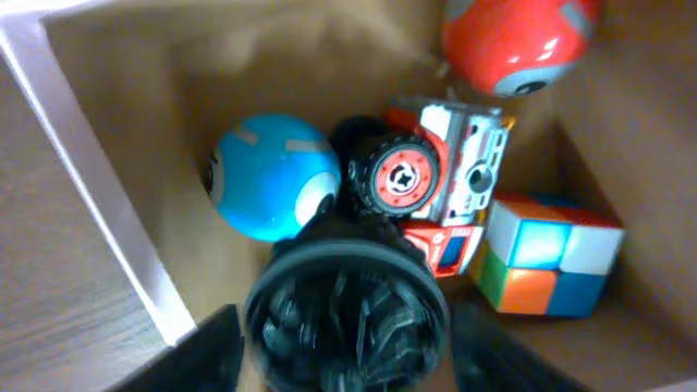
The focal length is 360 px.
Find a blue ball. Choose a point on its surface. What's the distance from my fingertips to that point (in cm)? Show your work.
Where the fingertips would meet: at (346, 322), depth ≈ 9.5 cm
Blue ball: at (274, 173), depth ≈ 13.8 cm
Forward = object depth - fingertip depth = 13.8 - 9.5 = 4.3 cm
Right of the fingertips ≈ -2.8 cm
Down from the fingertips ≈ -4.3 cm
Distance = √(forward² + right² + down²) = √(4.3² + (-2.8)² + (-4.3)²) = 6.7 cm
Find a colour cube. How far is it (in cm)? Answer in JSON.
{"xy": [538, 271], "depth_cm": 16.1}
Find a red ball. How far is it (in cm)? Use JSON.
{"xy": [514, 39], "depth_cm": 12.8}
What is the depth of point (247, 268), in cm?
19.7
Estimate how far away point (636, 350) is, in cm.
14.6
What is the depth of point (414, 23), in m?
0.178
